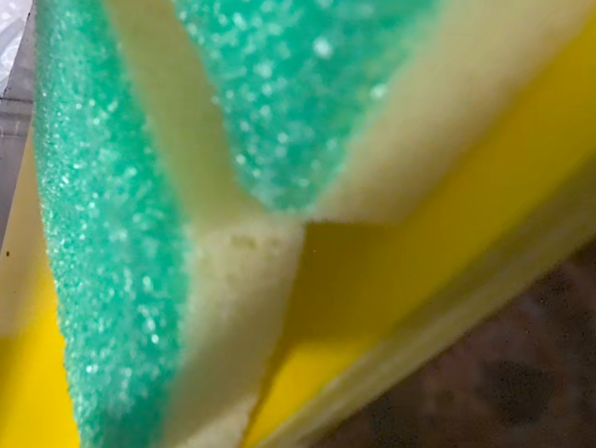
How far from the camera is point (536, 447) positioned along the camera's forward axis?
0.074 metres

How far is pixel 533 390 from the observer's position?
74 mm

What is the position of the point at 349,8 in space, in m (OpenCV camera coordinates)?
(0.004, -0.017, 0.049)

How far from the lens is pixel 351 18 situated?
0.161 feet

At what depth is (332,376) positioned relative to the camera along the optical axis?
80 millimetres

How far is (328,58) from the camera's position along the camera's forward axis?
51 mm

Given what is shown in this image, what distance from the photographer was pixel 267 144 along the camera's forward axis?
5.9cm

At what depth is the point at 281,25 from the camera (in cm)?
5.5

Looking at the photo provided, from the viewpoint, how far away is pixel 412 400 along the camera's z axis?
0.088 m

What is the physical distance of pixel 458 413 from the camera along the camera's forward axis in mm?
82
